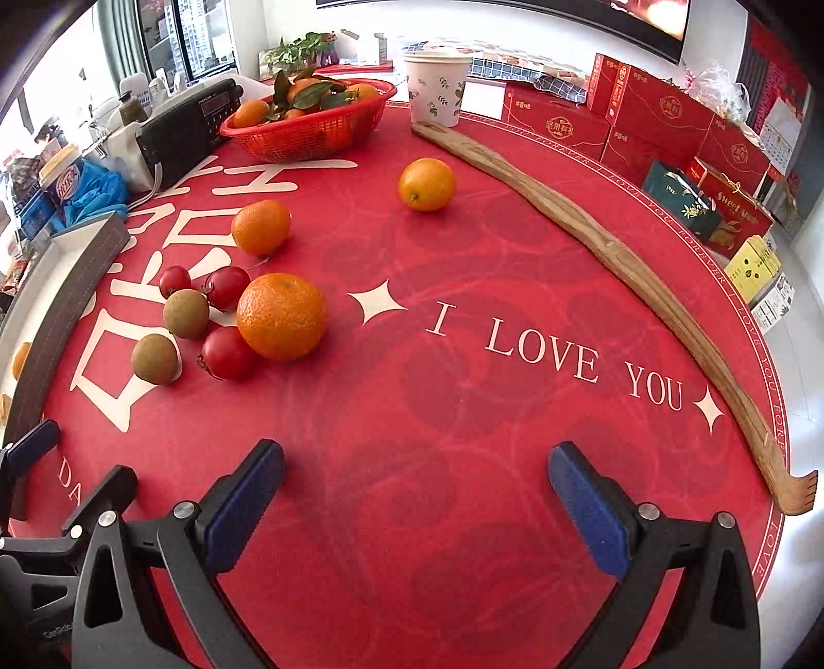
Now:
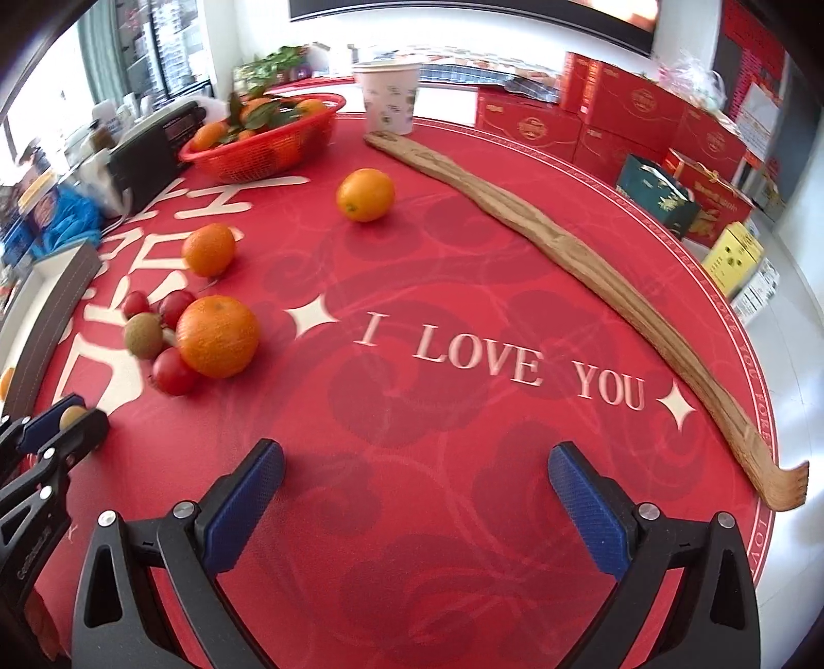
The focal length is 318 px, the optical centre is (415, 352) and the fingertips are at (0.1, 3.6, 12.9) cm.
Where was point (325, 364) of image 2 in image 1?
[397, 351]
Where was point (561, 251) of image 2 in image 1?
[611, 256]
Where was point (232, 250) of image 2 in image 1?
[286, 229]
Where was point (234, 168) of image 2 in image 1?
[281, 146]
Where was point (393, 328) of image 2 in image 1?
[463, 319]
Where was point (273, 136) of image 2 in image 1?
[324, 117]
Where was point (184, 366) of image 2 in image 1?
[242, 347]
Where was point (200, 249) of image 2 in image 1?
[255, 225]
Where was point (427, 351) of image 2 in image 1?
[497, 344]
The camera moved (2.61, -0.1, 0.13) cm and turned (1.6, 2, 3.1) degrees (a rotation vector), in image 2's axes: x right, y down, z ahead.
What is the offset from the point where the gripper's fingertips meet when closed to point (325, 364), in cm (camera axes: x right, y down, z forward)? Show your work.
Match in image 1: (397, 351)
Lens distortion: small
Without the rotation = (397, 351) rotated by (-1.6, -2, -3.1) degrees = (386, 361)
Disparity in x = 386 - 325 = 61 px
Pixels from centre = 386 - 415 = -29 px
Depth = (focal length · move right - pixels from centre · move ahead) / disparity = (318 · 2.61 - (-29) · 0.13) / 61 = (829.98 - (-3.77)) / 61 = 833.75 / 61 = 13.7 cm
Right of the camera = (x - centre x) · depth / focal length = (325 - 415) · 13.7 / 318 = -3.9 cm
Down from the camera = (y - centre y) · depth / focal length = (364 - 352) · 13.7 / 318 = 0.5 cm
From the fingertips = (right, down, depth) - fingertips = (-3.9, 0.5, 13.7) - (0.1, 3.6, 12.9) = (-4.0, -3.1, 0.8) cm
Between the fingers? no
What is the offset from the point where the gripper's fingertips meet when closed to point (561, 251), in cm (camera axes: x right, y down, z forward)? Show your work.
Match in image 1: (611, 256)
Lens distortion: too large to triangulate
Depth ≈ 16.5 cm
Right of the camera ≈ 8.5 cm
Down from the camera ≈ -5.8 cm
From the fingertips = (right, down, depth) - fingertips = (8.5, -5.8, 16.5) - (0.1, 3.6, 12.9) = (8.4, -9.4, 3.6) cm
Between the fingers? no
